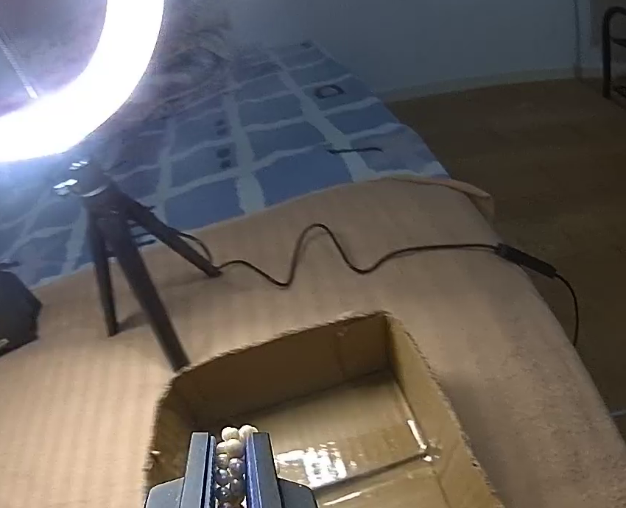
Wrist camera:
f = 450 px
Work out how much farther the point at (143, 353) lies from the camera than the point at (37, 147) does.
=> 0.114 m
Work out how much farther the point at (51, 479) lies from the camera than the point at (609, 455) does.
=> 0.055 m
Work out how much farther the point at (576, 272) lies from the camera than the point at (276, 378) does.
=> 0.520 m
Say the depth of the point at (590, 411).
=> 0.279 m
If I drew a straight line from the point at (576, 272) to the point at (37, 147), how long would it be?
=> 0.933 m
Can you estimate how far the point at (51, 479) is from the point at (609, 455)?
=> 0.444 m
